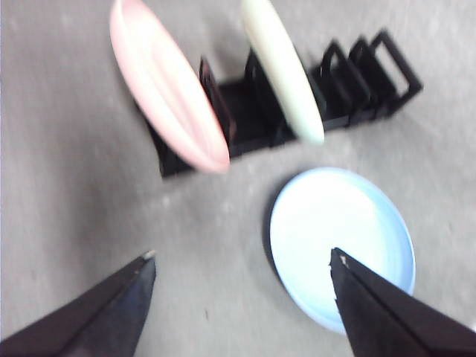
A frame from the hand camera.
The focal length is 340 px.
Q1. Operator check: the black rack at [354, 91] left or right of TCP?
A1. right

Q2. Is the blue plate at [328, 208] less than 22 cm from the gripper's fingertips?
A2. no

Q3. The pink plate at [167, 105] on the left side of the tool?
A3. yes

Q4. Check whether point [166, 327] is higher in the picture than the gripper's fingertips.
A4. no

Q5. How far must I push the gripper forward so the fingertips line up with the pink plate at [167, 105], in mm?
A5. approximately 193 mm

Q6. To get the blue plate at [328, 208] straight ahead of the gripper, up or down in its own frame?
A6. down

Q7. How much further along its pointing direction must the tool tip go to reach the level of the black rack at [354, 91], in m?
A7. approximately 0.417 m

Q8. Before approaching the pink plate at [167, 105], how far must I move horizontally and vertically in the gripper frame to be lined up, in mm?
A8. left 67 mm, up 28 mm

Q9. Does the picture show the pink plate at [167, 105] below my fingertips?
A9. no

